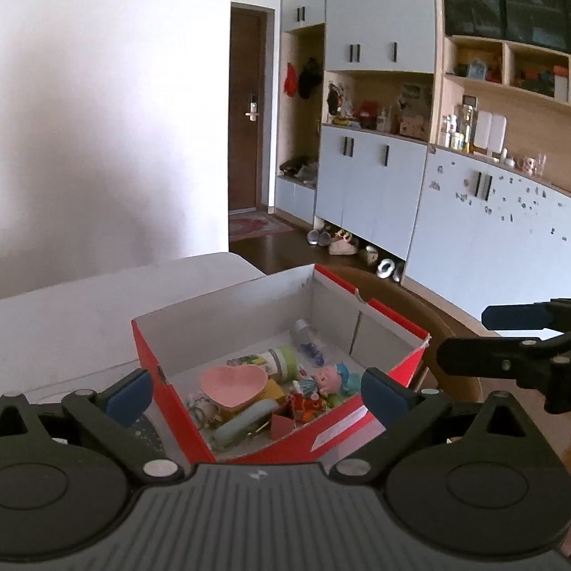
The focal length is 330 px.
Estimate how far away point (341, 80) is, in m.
2.150
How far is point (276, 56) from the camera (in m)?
2.394
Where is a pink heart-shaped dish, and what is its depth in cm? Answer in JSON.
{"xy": [233, 387], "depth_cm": 34.9}
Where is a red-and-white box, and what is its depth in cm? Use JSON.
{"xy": [186, 337], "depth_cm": 41.1}
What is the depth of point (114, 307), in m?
0.559
